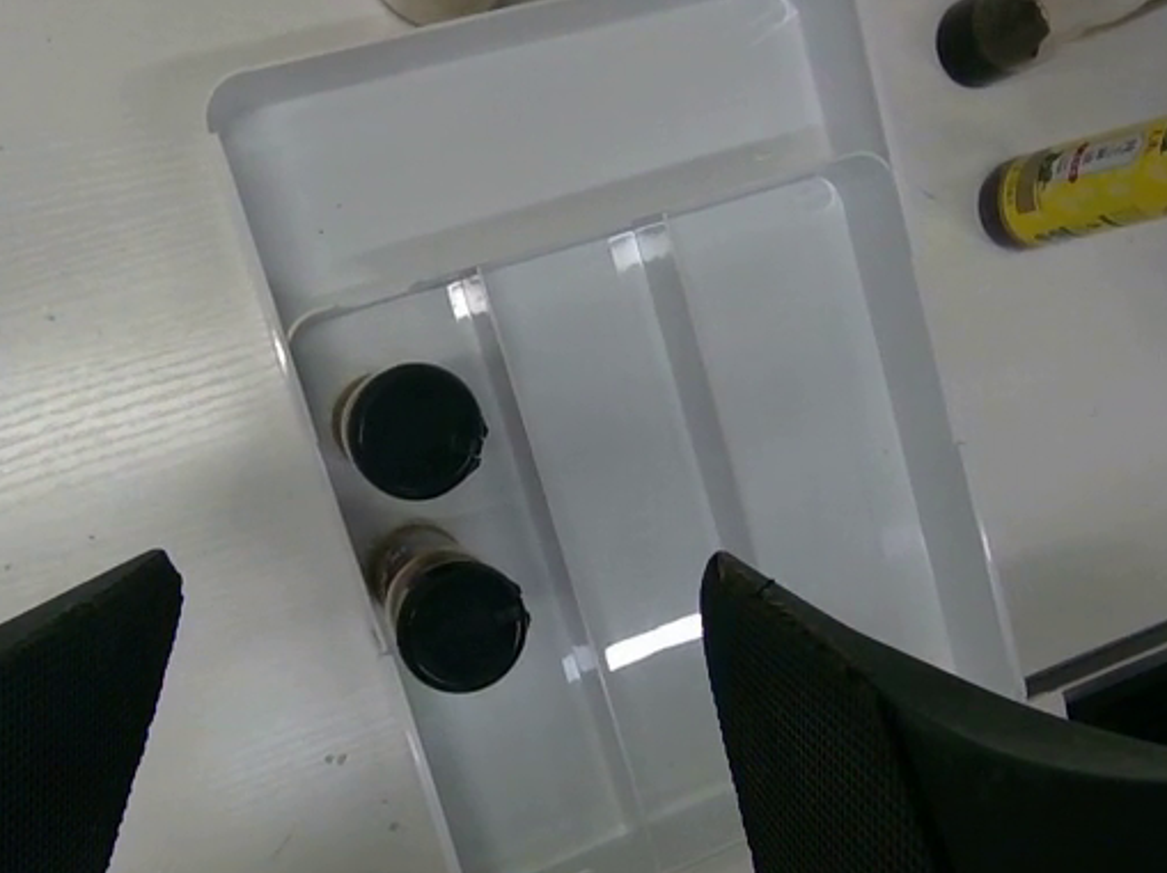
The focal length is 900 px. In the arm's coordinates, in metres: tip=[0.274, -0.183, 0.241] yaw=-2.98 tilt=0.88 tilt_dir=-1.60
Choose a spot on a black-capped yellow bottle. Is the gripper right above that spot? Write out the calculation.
Black-capped yellow bottle: at (1140, 172)
Spot straight below the gripper: (332, 489)
Offset right in the image ≈ 0.309 m
Offset up in the image ≈ 0.129 m
Image right, in the arm's axes = (cos(yaw), sin(yaw)) = (cos(-2.98), sin(-2.98)) = (-0.987, -0.161)
Image up, in the arm's axes = (-sin(yaw), cos(yaw)) = (0.161, -0.987)
Move = offset right × image right + offset up × image up = 0.309 × (-0.987, -0.161) + 0.129 × (0.161, -0.987) = (-0.284, -0.177) m
Target = tip + move = (0.274, -0.183) + (-0.284, -0.177) = (-0.010, -0.360) m
Length of the move = √((-0.284)² + (-0.177)²) = 0.335 m
Lined up (within 0.02 m)? 0.335 ≥ 0.02, so no
